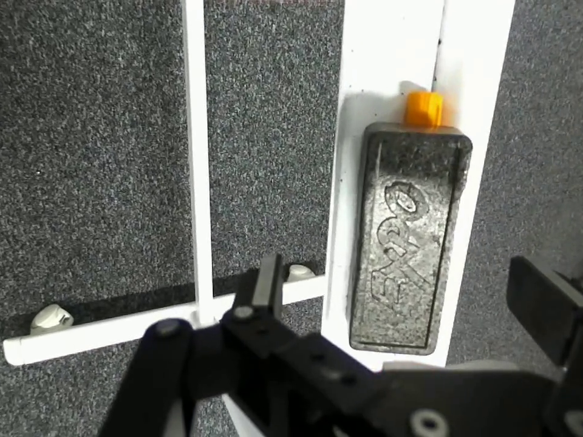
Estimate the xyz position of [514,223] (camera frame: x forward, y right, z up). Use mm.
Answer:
(1594, 879, -20)

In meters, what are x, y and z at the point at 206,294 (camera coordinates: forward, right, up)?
(0.929, -0.187, -0.167)

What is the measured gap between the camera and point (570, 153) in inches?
63.13

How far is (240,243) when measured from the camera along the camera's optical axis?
1.09 m

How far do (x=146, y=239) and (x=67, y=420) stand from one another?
0.49 meters

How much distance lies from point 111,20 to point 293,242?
0.67 meters

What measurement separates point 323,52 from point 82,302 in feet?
2.69

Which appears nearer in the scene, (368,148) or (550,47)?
(368,148)

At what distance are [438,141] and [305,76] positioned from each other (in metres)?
0.89

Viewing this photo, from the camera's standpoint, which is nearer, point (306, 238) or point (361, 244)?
point (361, 244)

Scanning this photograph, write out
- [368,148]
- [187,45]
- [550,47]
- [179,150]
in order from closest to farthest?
[368,148] < [187,45] < [179,150] < [550,47]

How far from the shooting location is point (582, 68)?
4.844ft

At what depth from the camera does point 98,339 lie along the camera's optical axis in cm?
91.3

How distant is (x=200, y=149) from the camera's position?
84.3 centimetres

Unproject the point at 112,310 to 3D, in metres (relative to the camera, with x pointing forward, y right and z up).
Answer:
(1.000, -0.419, -0.216)

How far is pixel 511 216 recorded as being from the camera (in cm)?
156.6

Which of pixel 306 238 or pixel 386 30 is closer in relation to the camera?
pixel 386 30

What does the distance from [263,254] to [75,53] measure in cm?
62.1

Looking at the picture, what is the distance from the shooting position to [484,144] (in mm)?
237

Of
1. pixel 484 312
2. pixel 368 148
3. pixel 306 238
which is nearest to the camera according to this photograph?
pixel 368 148

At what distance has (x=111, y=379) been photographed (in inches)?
41.49

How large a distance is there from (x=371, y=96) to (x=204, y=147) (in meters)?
0.67

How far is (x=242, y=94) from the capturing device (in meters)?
0.97
